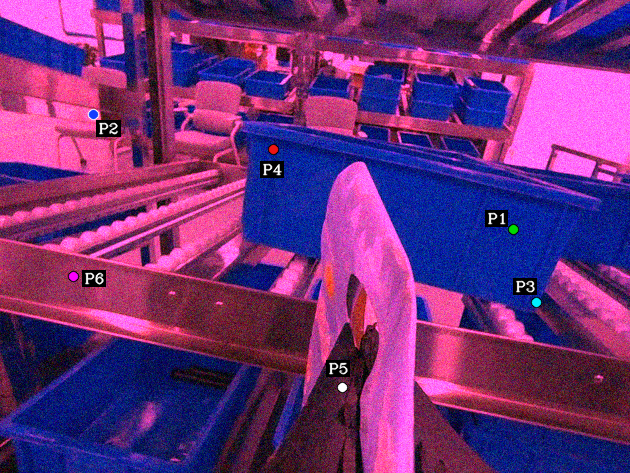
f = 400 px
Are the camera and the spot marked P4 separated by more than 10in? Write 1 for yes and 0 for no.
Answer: 1
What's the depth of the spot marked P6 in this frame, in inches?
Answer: 19.1in
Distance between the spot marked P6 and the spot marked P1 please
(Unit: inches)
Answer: 22.5in
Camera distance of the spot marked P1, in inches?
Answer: 21.1in
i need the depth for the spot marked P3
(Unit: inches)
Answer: 22.3in
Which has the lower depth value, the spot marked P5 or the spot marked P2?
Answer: The spot marked P5
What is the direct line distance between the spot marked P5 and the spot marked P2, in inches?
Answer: 47.4in
